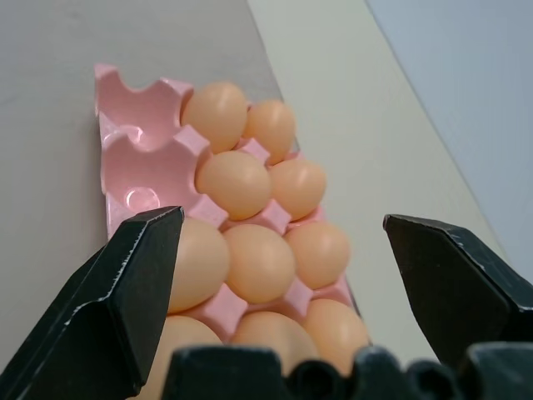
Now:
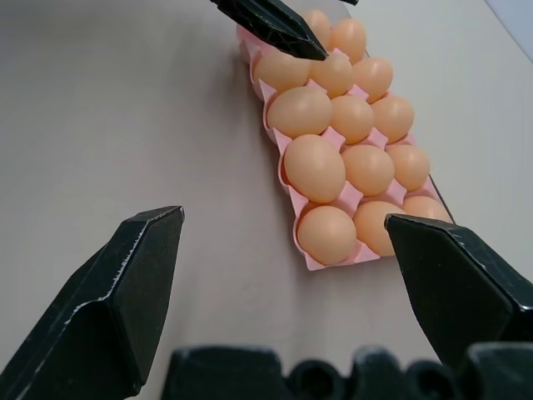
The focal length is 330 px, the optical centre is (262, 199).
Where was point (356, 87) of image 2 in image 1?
[273, 203]
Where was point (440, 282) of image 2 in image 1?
on the gripper
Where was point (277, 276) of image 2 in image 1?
out of view
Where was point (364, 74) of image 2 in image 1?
[287, 183]
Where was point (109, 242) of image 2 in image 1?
on the gripper
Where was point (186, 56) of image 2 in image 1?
out of view
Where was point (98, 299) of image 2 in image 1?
on the gripper
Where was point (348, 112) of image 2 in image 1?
[256, 257]
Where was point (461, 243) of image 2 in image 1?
on the gripper
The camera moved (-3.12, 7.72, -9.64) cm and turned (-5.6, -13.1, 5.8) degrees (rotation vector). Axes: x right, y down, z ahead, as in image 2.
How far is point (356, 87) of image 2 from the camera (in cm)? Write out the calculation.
Match in image 1: (273, 203)
Lens distortion: small
With the camera's turn undone = (273, 203) rotated by (5.6, 13.1, -5.8) degrees = (349, 165)
Parallax in y = 165 - 87 = 78 px
Pixels from centre = 165 - 199 = -34 px
Depth = (focal length · move down - pixels from centre · move ahead) / parallax = (330 · 7.72 - (-34) · (-9.64)) / 78 = (2547.6 - 327.76) / 78 = 2219.84 / 78 = 28.5 cm
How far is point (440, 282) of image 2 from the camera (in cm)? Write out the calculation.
Match in image 1: it moves with the camera, so can't triangulate
Depth ≈ 7.5 cm
